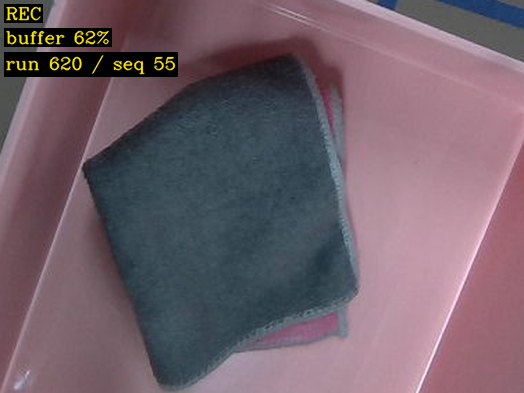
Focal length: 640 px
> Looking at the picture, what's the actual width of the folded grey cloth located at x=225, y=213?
4.7 inches
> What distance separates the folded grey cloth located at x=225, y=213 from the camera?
13.0 inches
